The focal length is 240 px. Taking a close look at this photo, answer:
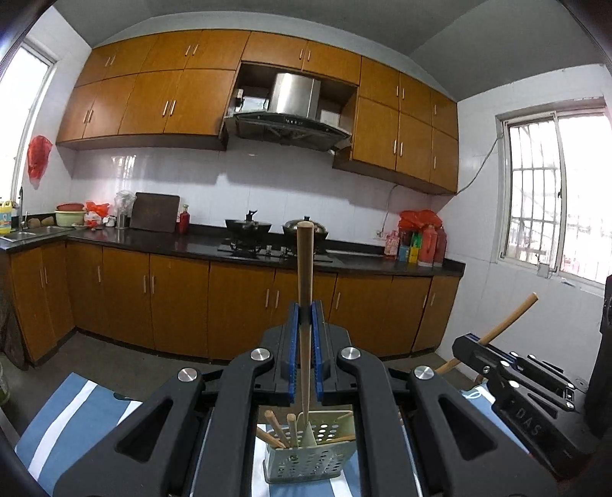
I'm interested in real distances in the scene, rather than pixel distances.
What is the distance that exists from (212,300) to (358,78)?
1890 mm

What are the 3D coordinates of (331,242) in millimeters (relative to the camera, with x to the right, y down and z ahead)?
(217, -43, 1980)

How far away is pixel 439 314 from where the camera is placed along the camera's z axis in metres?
1.71

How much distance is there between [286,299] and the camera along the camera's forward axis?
1381 millimetres

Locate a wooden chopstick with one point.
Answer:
(304, 268)

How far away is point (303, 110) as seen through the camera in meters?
1.47

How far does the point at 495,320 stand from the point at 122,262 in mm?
2565

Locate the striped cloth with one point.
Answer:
[64,417]

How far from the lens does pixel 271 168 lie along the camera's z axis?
179.3cm

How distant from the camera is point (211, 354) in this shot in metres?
1.33

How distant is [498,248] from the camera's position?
4.643ft

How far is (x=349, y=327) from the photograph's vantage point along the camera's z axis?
4.972 ft

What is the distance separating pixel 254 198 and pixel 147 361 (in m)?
1.44

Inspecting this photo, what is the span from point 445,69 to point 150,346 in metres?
3.20

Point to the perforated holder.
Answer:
[306,455]

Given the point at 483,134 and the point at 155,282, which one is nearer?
the point at 155,282

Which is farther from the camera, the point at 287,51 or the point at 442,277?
the point at 442,277

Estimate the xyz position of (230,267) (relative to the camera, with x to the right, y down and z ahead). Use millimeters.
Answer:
(-423, 109, 1277)

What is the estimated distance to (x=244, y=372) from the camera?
7.1cm
